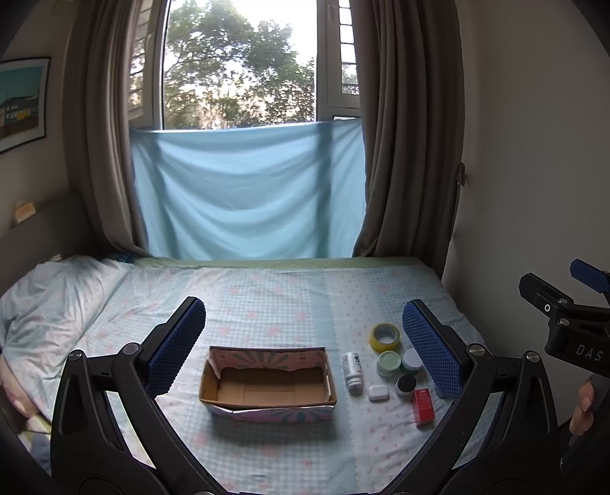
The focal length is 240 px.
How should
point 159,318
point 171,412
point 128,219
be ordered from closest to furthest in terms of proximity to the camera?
point 171,412 < point 159,318 < point 128,219

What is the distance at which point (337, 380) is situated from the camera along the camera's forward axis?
56.3 centimetres

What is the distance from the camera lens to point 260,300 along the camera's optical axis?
0.86 metres

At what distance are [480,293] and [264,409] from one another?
95.7 centimetres

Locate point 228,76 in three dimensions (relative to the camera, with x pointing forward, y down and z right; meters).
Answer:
(0.967, -0.806, -0.400)

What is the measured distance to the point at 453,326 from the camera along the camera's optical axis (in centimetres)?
67.8

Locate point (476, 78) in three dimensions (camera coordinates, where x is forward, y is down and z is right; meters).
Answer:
(0.660, -0.690, 0.765)

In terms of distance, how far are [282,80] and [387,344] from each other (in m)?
1.22

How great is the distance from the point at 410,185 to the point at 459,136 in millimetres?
350

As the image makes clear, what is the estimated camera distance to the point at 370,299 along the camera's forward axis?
85.7 centimetres

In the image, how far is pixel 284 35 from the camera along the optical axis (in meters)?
0.88

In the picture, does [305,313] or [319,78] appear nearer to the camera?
[305,313]

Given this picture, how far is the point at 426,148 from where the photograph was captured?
36.13 inches

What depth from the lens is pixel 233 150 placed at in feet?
3.61

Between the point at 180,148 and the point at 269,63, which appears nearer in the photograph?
the point at 269,63

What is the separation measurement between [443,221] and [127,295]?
5.049 feet

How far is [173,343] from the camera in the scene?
0.08 m

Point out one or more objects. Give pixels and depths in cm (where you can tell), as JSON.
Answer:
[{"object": "white bottle", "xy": [353, 369], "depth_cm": 55.1}, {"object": "pillow", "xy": [49, 304]}, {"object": "yellow tape roll", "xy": [384, 337], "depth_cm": 68.9}, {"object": "red box", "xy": [423, 405], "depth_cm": 41.5}, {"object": "bed", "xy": [267, 300], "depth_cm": 85.9}, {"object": "green jar", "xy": [389, 362], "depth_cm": 56.9}]
